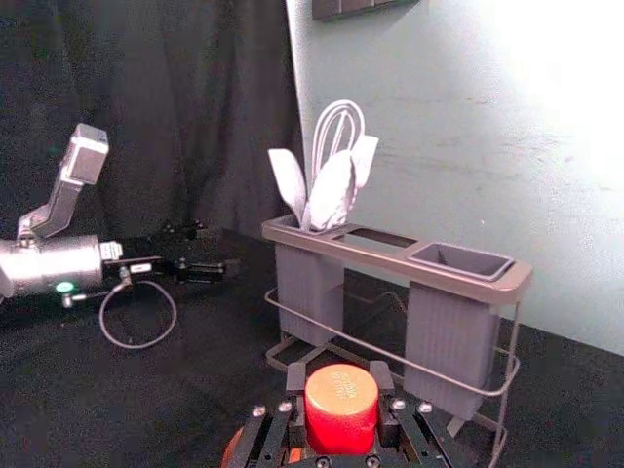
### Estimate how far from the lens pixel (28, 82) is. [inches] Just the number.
28.4

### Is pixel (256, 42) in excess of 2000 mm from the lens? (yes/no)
no

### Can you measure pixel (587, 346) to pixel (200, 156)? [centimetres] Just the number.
89.9

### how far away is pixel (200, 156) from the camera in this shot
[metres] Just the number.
1.008

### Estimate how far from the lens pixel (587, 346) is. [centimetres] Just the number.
45.6

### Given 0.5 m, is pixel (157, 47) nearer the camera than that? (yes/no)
no

